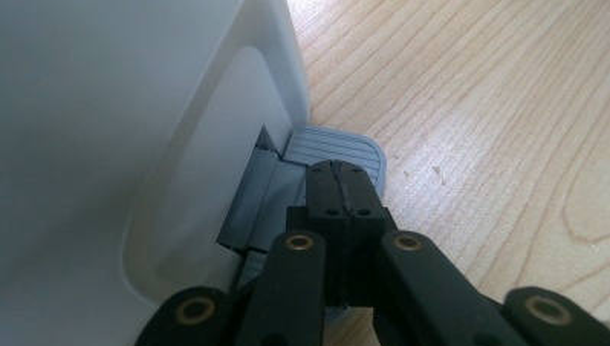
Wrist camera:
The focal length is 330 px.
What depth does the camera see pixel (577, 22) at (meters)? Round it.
~0.14 m
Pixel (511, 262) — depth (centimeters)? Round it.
~11 cm
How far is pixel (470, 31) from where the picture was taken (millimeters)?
~148 mm
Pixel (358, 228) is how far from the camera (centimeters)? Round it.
~8 cm
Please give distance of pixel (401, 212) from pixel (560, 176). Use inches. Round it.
~2 in
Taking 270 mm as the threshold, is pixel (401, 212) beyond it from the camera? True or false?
false
